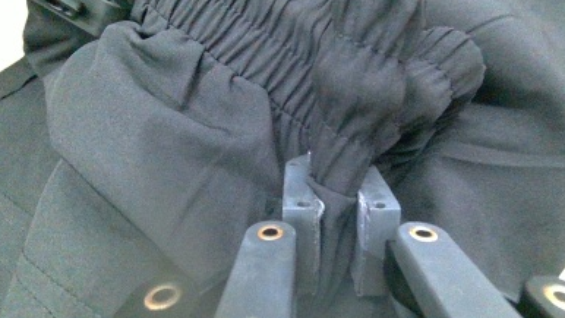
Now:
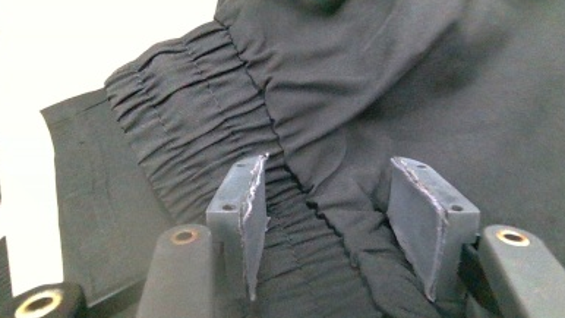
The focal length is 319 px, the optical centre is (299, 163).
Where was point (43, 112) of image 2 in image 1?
out of view
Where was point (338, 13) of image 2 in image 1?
out of view
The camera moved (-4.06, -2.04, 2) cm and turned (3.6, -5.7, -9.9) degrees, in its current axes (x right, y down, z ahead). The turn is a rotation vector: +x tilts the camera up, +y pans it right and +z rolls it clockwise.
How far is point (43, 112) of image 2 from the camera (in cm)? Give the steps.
In image 1: out of view, so can't triangulate
Estimated depth ≈ 18.0 cm
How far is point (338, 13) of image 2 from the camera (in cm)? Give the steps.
In image 1: out of view, so can't triangulate
Estimated depth ≈ 17.1 cm
